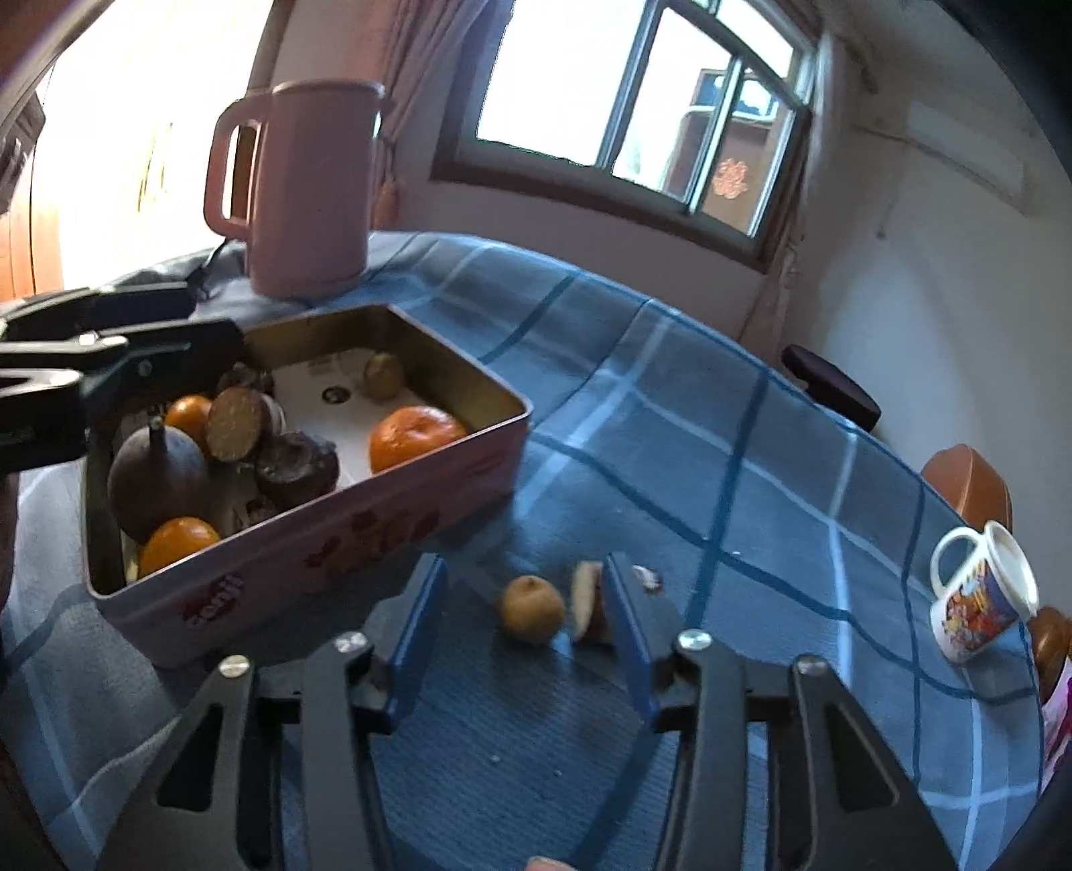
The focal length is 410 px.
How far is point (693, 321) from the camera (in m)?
0.347
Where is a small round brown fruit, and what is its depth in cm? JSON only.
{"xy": [530, 606], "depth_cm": 13.9}
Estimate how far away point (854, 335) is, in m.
1.680
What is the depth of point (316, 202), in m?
0.294
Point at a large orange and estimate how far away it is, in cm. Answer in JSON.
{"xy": [187, 413], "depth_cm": 14.6}
